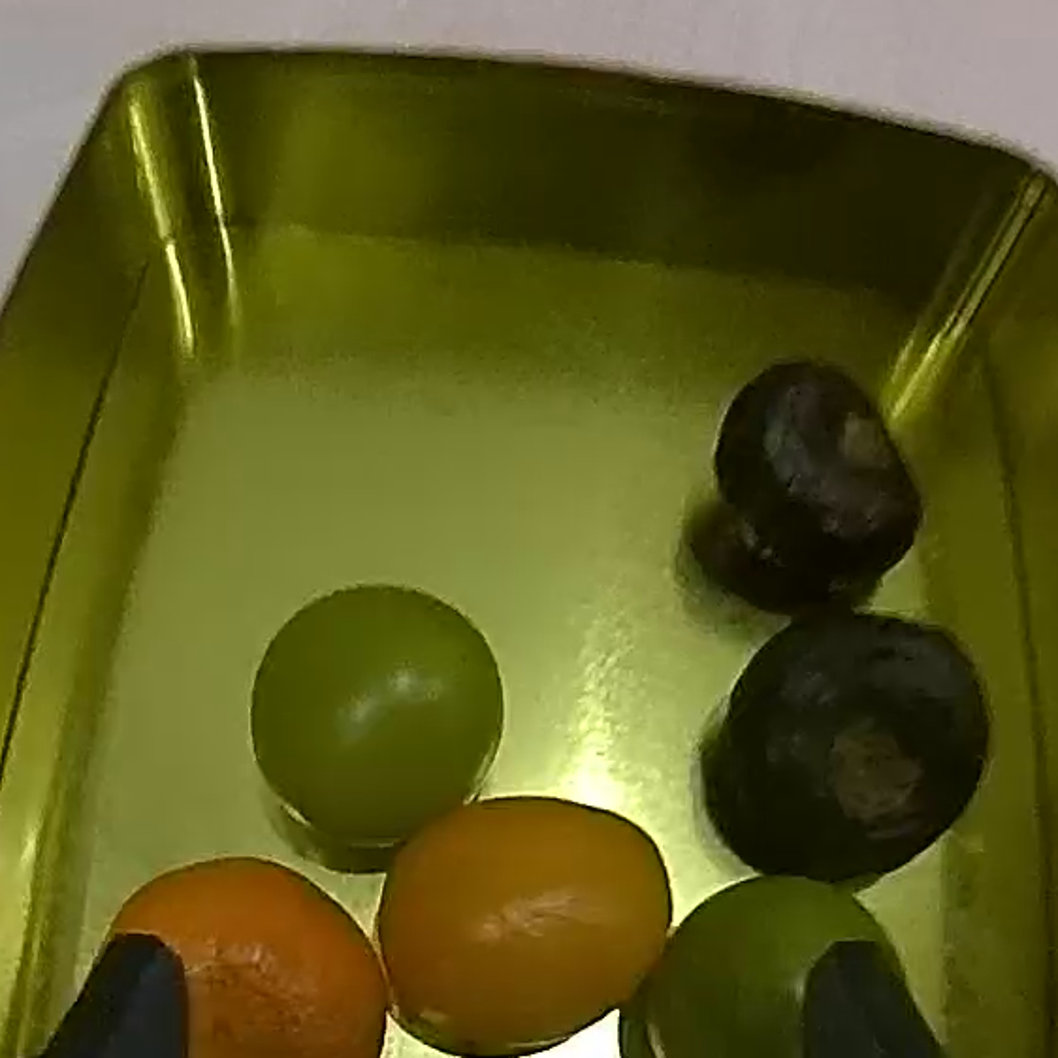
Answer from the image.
Setting something down next to the dark wrinkled fruit at <814, 509> but not between the orange fruit at <290, 993> and the dark wrinkled fruit at <814, 509>, which side of the dark wrinkled fruit at <814, 509> should it go, right or left? right
To slide the dark round fruit at <844, 755> to the nearest side edge of the photo, which way should it move, left or right? right
In standard image coordinates, where y grows downward, which of the orange fruit at <290, 993> or the dark round fruit at <844, 755> has the larger y value? the orange fruit
If I crop a thin strip at a time from the right side, which of the orange fruit at <290, 993> or the dark wrinkled fruit at <814, 509> stays in the picture longer? the orange fruit
